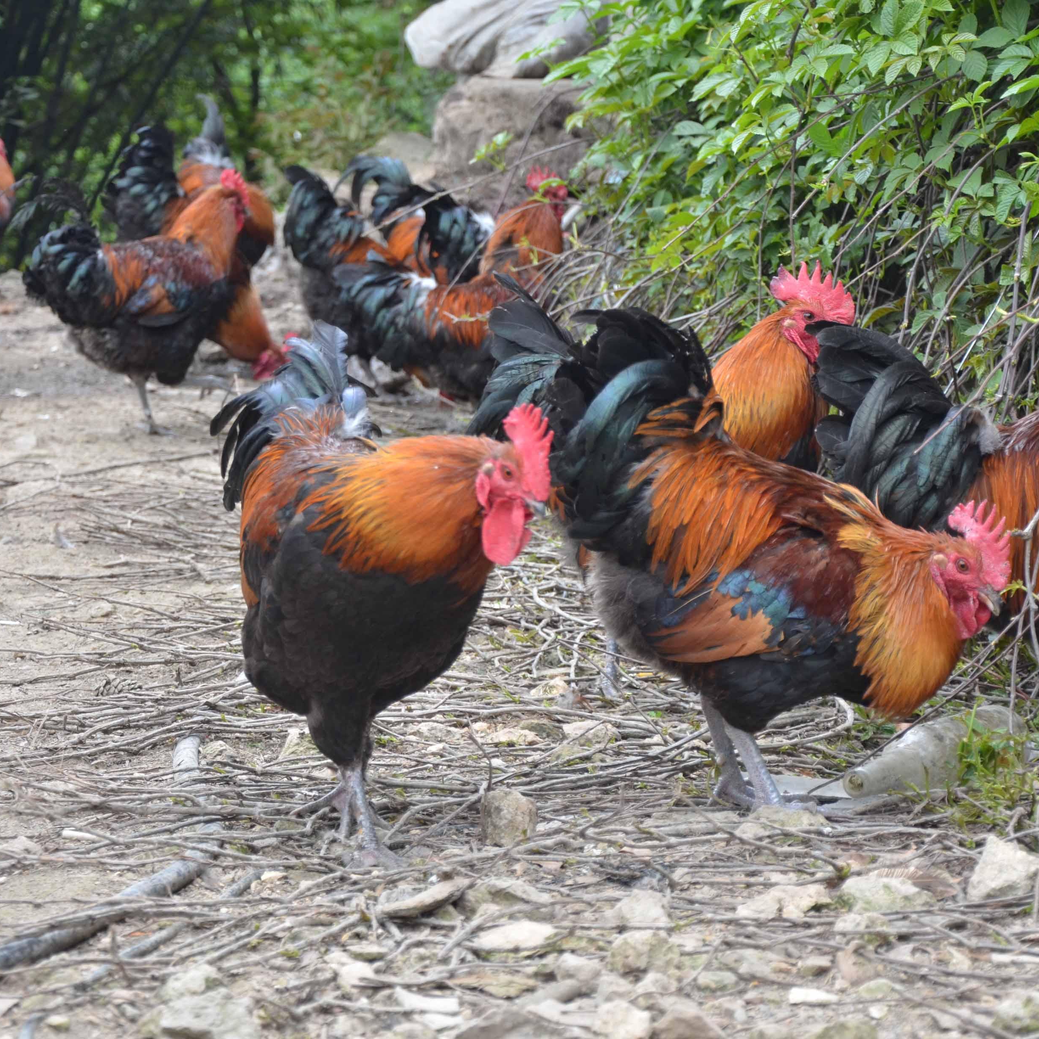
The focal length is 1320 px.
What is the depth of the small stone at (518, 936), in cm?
307.0
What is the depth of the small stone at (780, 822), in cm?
367.2
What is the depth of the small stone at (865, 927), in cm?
303.9
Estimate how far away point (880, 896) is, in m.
3.19
